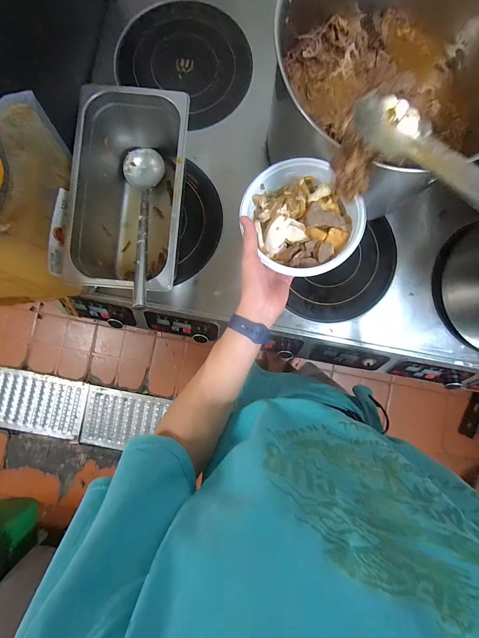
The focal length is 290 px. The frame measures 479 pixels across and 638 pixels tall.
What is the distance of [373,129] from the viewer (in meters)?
0.279

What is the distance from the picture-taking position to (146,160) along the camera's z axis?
0.591 m

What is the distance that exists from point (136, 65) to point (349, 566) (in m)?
0.862

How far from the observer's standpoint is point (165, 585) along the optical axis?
18.3cm

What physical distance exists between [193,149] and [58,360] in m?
1.292

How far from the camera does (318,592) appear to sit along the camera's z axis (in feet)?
0.566

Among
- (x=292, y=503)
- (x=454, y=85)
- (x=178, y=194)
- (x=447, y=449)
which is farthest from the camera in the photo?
(x=447, y=449)

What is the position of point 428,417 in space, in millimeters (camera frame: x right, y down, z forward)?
(922, 480, 1413)

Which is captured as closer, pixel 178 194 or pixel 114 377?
pixel 178 194

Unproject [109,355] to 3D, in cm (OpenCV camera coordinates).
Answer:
(-65.1, 18.1, 144.8)

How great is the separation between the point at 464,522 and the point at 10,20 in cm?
98.2

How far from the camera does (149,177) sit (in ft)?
1.927

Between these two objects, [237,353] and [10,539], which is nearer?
[237,353]

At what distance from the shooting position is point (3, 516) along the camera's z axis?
3.724ft

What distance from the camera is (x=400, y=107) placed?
0.256 metres

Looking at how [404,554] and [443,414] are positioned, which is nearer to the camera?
[404,554]

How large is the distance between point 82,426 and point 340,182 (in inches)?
63.13

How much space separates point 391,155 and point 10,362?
5.837ft

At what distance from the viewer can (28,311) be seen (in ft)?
4.756

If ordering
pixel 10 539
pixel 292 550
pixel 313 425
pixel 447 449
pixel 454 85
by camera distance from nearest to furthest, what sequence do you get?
1. pixel 292 550
2. pixel 313 425
3. pixel 454 85
4. pixel 10 539
5. pixel 447 449

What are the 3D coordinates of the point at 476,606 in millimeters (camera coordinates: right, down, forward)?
(142, 172, 173)

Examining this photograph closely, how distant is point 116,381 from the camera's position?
1.445m

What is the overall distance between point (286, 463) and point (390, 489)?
0.307 ft
